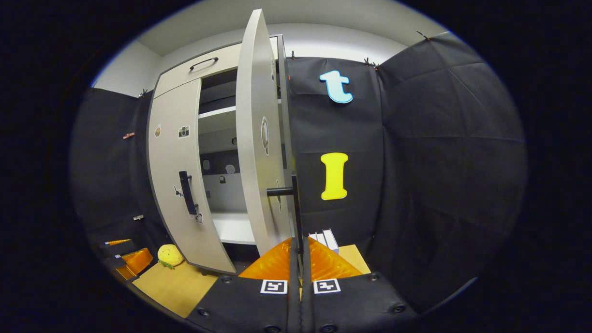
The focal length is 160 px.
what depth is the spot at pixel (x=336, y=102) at 72.4 centimetres
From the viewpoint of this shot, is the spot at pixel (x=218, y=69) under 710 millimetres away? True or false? true
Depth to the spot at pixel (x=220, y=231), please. 47.3 centimetres
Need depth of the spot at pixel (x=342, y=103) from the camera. 72.7 centimetres
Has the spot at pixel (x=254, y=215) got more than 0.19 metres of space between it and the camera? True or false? false
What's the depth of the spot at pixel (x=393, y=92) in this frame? 63.2 centimetres
